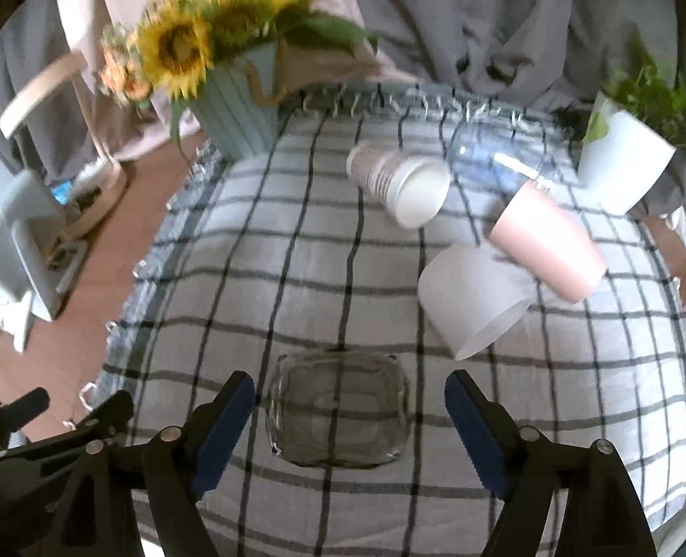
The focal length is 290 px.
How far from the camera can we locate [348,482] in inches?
6.46

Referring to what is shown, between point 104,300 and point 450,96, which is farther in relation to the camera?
point 450,96

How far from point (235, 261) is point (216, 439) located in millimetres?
221

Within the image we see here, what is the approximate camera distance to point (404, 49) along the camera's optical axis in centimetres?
39.0

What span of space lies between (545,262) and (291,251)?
9.11 inches

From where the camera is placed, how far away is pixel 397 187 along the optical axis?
239 millimetres

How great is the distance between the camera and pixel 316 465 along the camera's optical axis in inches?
6.77

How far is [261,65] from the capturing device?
0.273m

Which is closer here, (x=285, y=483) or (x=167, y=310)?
(x=285, y=483)

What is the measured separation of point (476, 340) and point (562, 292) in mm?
105

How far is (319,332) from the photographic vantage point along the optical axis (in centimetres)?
22.9

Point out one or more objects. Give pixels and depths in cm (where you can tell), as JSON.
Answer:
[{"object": "glass cup", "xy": [338, 410]}, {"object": "checked cloth", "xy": [297, 273], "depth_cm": 26.2}]

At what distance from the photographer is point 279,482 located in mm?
166

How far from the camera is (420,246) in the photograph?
26.8 centimetres

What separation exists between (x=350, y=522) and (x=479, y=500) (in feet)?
0.301

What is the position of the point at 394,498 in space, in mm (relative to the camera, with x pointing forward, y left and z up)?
(154, -34, -147)

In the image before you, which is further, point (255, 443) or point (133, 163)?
point (133, 163)

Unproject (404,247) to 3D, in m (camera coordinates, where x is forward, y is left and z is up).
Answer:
(0.269, -0.057, 0.030)
